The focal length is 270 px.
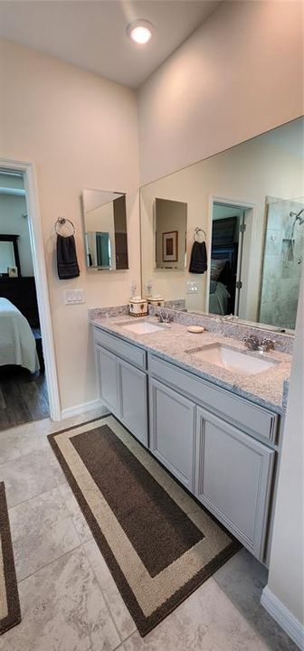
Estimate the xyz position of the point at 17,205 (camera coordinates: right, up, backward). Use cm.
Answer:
(-259, 231, -529)

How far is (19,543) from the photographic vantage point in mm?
1408

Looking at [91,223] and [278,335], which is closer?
[278,335]

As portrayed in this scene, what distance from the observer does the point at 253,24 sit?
1.36 meters

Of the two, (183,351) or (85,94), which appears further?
(85,94)

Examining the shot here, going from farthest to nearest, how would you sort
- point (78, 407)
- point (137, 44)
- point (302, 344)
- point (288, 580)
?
point (78, 407), point (137, 44), point (288, 580), point (302, 344)

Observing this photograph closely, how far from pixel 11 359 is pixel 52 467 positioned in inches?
71.8

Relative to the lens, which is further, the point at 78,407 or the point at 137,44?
the point at 78,407

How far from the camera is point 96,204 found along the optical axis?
230 centimetres

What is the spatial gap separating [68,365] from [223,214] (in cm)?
176

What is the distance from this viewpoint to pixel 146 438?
187cm

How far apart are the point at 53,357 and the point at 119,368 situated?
0.66 m

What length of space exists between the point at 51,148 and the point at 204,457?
7.61 ft

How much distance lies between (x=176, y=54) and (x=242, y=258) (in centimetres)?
148

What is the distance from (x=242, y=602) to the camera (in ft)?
3.77

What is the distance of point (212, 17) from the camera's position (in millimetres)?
1571

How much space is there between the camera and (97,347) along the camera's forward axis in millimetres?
2414

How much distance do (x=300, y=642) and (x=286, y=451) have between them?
2.40 feet

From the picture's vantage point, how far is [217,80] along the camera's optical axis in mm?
1611

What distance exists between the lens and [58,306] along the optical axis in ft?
7.48

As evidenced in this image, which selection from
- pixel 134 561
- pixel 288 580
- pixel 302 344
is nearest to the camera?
pixel 302 344

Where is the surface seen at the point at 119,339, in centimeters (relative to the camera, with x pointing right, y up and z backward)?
(-23, -10, -200)

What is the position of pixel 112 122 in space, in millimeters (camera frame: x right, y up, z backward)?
(-327, 1688, -2277)
